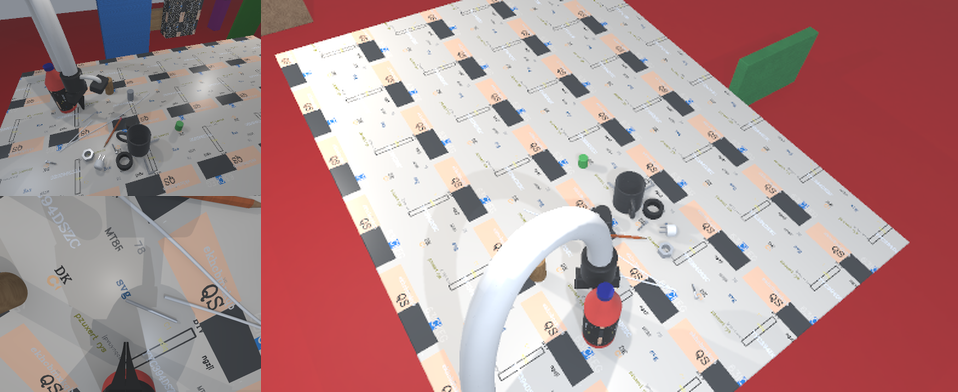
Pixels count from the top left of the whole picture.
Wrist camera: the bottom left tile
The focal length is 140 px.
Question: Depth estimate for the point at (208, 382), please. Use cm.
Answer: 18

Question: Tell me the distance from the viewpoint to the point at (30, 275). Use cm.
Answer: 14

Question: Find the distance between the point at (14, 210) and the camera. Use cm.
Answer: 13

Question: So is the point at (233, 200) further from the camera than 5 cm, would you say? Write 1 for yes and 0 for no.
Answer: 1

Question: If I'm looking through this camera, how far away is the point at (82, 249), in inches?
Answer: 5

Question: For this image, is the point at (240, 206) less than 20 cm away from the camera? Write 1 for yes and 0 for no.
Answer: 1

